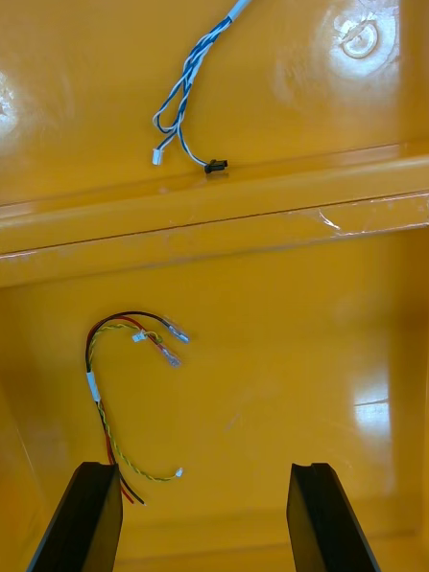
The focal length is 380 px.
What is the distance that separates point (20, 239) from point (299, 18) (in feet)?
0.59

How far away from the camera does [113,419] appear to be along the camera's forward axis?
0.895ft

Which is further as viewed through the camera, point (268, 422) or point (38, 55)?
point (268, 422)

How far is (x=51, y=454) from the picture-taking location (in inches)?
11.10

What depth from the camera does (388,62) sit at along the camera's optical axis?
8.12 inches

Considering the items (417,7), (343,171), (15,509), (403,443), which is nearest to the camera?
(343,171)

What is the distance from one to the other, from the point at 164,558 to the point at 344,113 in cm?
36.4

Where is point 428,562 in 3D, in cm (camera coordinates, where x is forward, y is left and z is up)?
(29.8, -17.0, -22.0)

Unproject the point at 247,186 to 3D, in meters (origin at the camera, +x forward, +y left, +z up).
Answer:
(0.163, -0.014, 0.043)

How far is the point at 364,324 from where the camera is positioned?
0.831ft

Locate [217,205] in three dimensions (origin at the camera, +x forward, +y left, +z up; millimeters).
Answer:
(165, -1, 35)

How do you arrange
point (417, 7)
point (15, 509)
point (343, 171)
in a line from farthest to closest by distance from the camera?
point (15, 509) → point (417, 7) → point (343, 171)

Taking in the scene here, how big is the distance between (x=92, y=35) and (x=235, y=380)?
224 millimetres

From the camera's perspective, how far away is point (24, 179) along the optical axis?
22.1 cm

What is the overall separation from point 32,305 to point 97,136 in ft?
0.38

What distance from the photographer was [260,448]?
11.17 inches

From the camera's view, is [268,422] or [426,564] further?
[426,564]

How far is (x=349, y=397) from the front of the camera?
271 millimetres

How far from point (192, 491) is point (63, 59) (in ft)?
1.01

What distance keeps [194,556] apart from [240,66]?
36.7 centimetres

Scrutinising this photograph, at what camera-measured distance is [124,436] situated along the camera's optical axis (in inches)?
10.93

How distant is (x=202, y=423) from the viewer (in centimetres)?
27.5

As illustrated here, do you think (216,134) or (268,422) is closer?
(216,134)
